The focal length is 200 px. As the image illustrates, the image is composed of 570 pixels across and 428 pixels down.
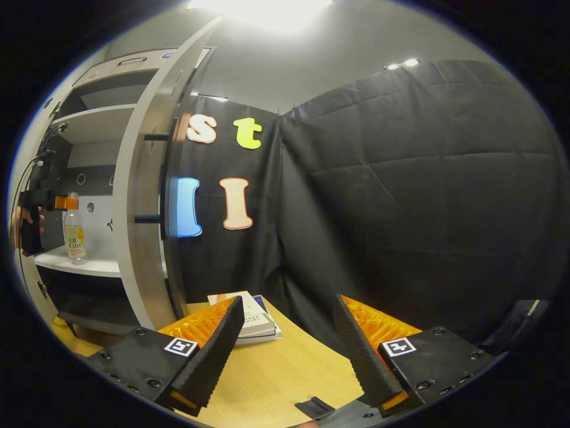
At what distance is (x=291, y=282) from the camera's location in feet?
3.507

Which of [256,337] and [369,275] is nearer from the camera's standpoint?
[256,337]

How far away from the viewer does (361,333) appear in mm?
80

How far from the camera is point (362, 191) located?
759mm

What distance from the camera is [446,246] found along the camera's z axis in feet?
1.540

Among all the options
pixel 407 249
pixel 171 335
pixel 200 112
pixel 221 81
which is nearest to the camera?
pixel 171 335

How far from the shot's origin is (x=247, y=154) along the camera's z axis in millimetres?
1093

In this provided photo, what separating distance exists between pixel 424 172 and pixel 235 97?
4.498 ft

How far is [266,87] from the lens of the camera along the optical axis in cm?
113.7

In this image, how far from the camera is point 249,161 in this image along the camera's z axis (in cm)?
109.5

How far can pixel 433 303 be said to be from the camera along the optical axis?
0.476 meters

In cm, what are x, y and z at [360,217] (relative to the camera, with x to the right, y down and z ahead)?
(32.8, 1.8, 77.2)

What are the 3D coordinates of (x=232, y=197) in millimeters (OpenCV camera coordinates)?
(-281, -100, 974)

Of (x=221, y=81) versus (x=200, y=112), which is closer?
(x=200, y=112)

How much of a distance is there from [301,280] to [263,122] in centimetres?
121.5

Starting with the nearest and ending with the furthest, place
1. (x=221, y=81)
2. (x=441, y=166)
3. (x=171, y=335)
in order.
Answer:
(x=171, y=335) < (x=441, y=166) < (x=221, y=81)

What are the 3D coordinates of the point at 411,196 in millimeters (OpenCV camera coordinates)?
(475, -77, 587)

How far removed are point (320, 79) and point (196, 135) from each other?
919 mm

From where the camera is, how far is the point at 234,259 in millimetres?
947

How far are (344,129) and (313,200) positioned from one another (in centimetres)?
45.8

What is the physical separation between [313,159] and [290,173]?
0.196m

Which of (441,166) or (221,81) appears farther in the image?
(221,81)

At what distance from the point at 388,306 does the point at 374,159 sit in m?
0.731
